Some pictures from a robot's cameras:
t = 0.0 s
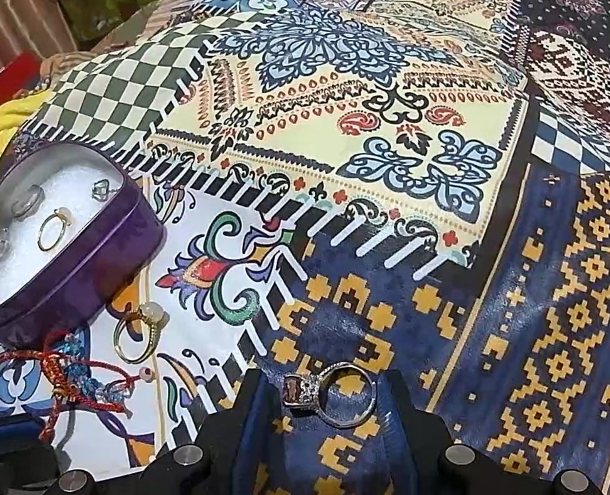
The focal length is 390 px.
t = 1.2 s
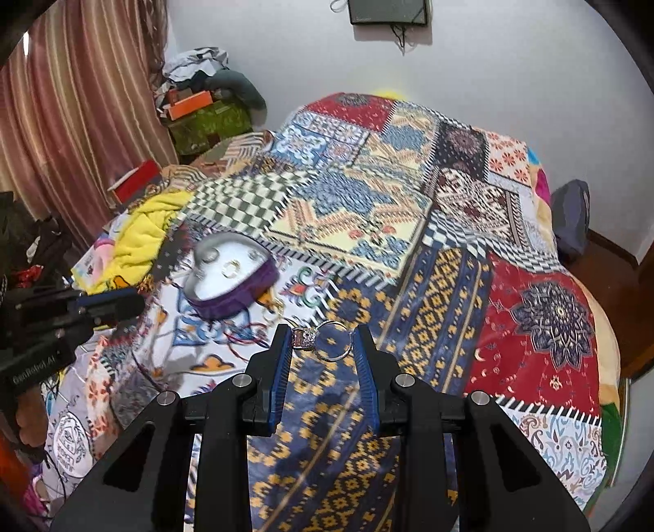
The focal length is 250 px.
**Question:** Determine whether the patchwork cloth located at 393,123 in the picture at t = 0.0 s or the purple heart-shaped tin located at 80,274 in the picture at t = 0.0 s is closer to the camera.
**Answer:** the purple heart-shaped tin

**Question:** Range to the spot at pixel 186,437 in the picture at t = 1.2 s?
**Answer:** about 6.0 centimeters

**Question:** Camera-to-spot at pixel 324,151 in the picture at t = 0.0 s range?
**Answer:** about 14.7 centimeters

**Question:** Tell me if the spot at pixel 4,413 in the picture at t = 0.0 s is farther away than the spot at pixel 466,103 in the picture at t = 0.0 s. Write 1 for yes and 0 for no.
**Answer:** 0

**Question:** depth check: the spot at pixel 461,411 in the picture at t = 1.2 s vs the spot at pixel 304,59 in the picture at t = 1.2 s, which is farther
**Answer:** the spot at pixel 304,59 in the picture at t = 1.2 s

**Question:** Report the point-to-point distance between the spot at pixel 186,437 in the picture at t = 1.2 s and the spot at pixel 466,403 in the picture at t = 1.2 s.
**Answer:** about 9.2 centimeters

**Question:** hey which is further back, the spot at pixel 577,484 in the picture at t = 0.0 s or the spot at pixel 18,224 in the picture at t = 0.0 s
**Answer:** the spot at pixel 18,224 in the picture at t = 0.0 s

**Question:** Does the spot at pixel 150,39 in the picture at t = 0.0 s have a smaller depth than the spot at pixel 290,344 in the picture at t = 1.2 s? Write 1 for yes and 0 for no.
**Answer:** 0

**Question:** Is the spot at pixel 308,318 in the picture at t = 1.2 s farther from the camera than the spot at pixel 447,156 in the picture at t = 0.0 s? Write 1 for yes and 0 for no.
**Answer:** 1

